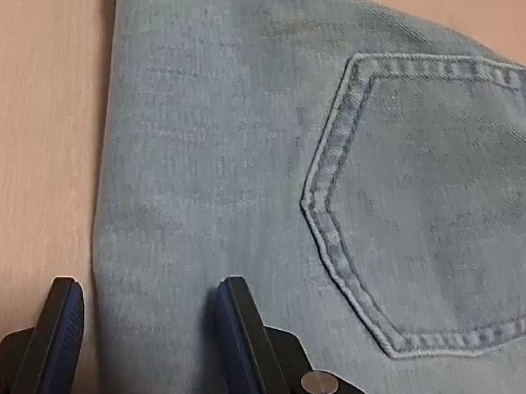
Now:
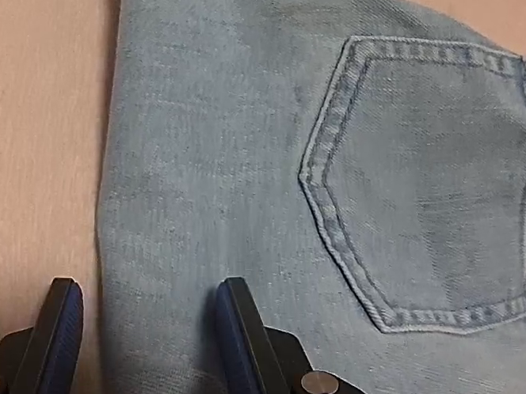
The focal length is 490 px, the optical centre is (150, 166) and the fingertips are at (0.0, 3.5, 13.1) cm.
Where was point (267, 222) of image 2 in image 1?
[267, 252]
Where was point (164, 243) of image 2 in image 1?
[162, 276]
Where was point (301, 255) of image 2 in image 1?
[304, 285]
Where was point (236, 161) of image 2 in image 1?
[236, 189]
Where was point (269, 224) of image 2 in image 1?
[270, 253]
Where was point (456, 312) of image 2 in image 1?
[464, 334]
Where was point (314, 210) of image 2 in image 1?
[317, 237]
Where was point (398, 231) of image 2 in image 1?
[403, 254]
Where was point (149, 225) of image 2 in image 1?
[146, 259]
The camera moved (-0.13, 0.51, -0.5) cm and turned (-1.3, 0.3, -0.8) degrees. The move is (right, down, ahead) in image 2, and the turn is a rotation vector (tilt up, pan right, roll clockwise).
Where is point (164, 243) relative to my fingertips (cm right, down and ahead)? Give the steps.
Match in image 1: (162, 276)
Lens distortion: too large to triangulate
Depth by eye: about 11.7 cm
Right of the camera = (x - centre x) * depth / focal length = (164 - 150) * 11.7 / 490 = 0.3 cm
Down from the camera = (y - centre y) * depth / focal length = (243 - 166) * 11.7 / 490 = 1.8 cm
From the fingertips = (right, down, depth) - fingertips = (0.3, 1.8, 11.7) - (0.0, 3.5, 13.1) = (0.3, -1.7, -1.4) cm
Between the fingers? no
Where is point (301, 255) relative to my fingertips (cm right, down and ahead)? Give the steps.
Match in image 1: (304, 285)
Lens distortion: too large to triangulate
Depth by eye: about 12.6 cm
Right of the camera: about 4.1 cm
Down from the camera: about 2.4 cm
From the fingertips = (right, down, depth) - fingertips = (4.1, 2.4, 12.6) - (0.0, 3.5, 13.1) = (4.1, -1.1, -0.5) cm
Between the fingers? maybe
